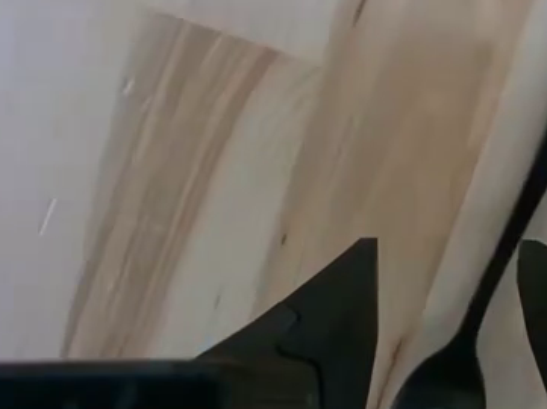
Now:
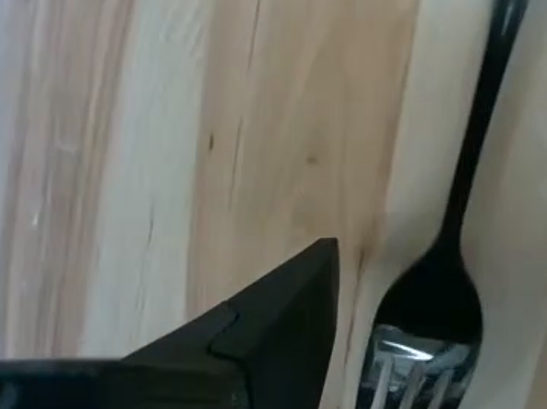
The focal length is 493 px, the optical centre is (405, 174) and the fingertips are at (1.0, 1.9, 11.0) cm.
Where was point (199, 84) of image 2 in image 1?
[283, 190]
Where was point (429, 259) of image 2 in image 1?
[449, 352]
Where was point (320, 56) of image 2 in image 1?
[392, 179]
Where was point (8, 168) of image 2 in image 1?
[96, 238]
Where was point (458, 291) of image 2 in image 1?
[468, 378]
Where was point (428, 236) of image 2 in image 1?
[450, 333]
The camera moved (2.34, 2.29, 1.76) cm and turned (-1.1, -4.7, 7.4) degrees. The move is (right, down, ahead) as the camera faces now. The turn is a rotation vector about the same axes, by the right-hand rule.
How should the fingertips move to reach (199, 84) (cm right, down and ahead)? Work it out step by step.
Match in image 1: (283, 190)
Lens distortion: small
Without the rotation = (283, 190) rotated by (1.1, 4.7, -7.4) degrees = (328, 193)
Disparity in x = 328 - 199 = 129 px
Pixels from centre = 328 - 405 = -77 px
Depth = (focal length * move right - pixels from centre * move ahead) / disparity = (493 * 2.34 - (-77) * 1.76) / 129 = (1153.62 - (-135.52)) / 129 = 1289.14 / 129 = 10.0 cm
Right of the camera = (x - centre x) * depth / focal length = (199 - 405) * 10.0 / 493 = -4.2 cm
Down from the camera = (y - centre y) * depth / focal length = (84 - 174) * 10.0 / 493 = -1.8 cm
Offset = (right, down, depth) - fingertips = (-4.2, -1.8, 10.0) - (1.0, 1.9, 11.0) = (-5.2, -3.7, -1.0) cm
Between the fingers? no
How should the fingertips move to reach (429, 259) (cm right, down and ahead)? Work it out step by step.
Match in image 1: (449, 352)
Lens distortion: small
Without the rotation = (449, 352) rotated by (1.1, 4.7, -7.4) degrees = (512, 334)
Disparity in x = 512 - 429 = 83 px
Pixels from centre = 512 - 405 = 107 px
Depth = (focal length * move right - pixels from centre * move ahead) / disparity = (493 * 2.34 - 107 * 1.76) / 83 = (1153.62 - 188.32) / 83 = 965.3 / 83 = 11.6 cm
Right of the camera = (x - centre x) * depth / focal length = (429 - 405) * 11.6 / 493 = 0.6 cm
Down from the camera = (y - centre y) * depth / focal length = (259 - 174) * 11.6 / 493 = 2.0 cm
Offset = (right, down, depth) - fingertips = (0.6, 2.0, 11.6) - (1.0, 1.9, 11.0) = (-0.4, 0.1, 0.6) cm
Between the fingers? maybe
